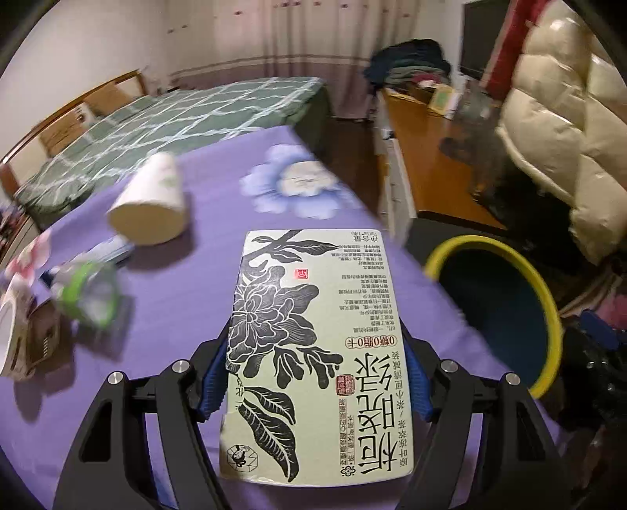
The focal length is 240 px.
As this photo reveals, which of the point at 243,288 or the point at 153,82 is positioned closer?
the point at 243,288

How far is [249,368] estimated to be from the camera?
0.272ft

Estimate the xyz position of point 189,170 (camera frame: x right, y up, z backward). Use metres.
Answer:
(-0.156, 0.114, -0.268)

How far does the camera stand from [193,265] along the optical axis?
0.189m

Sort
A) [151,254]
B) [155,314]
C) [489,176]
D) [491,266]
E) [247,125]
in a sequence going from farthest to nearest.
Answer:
[247,125] → [489,176] → [491,266] → [151,254] → [155,314]

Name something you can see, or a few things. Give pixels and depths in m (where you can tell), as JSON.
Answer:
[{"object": "bin", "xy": [506, 310]}, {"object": "paper roll", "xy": [151, 202], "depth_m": 0.168}, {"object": "blurred green-and-clear wrapper", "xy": [88, 292]}, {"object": "torn carton", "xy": [28, 337]}, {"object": "purple sheet", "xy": [204, 275], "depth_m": 0.183}, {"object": "pale green tea box", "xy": [314, 349], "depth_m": 0.088}]

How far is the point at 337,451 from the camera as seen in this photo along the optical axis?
6.3 cm

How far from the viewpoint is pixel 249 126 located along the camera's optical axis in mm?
794

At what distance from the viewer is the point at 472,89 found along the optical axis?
0.966 m

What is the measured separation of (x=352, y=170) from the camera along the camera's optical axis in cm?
175.2

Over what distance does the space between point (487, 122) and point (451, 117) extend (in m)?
0.802

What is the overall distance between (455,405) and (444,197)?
622 mm

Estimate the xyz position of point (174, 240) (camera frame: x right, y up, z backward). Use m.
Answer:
(-0.133, 0.018, -0.208)

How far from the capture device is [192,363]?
0.076 m

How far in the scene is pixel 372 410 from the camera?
7.3cm

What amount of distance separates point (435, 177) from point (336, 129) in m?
2.028

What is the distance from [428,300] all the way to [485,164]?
0.585 meters

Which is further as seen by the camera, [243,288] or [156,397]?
[243,288]
